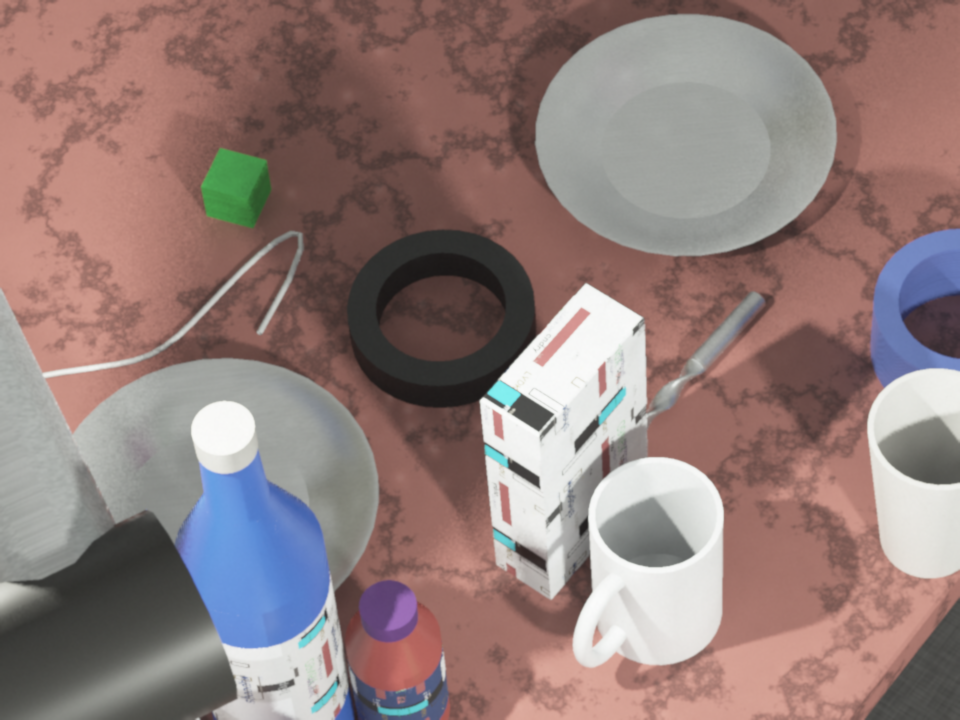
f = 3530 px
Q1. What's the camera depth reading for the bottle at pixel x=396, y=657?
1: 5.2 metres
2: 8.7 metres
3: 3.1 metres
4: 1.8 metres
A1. 4

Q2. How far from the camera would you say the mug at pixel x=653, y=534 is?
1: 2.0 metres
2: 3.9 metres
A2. 1

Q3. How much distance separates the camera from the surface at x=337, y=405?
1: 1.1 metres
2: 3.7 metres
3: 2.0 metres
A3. 3

